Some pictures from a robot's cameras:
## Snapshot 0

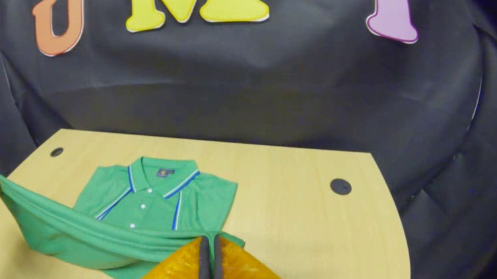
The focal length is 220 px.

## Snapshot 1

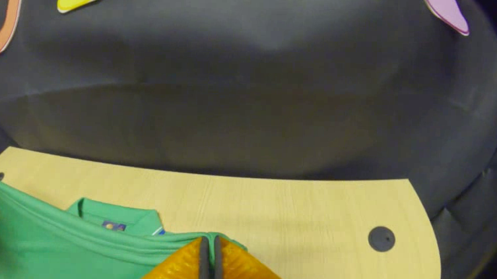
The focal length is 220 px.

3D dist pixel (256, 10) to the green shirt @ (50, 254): 46 centimeters
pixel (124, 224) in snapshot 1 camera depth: 24 centimeters
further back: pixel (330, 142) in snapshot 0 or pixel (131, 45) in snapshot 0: Pixel (330, 142) in snapshot 0
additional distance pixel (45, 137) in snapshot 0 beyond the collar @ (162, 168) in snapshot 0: 13 centimeters
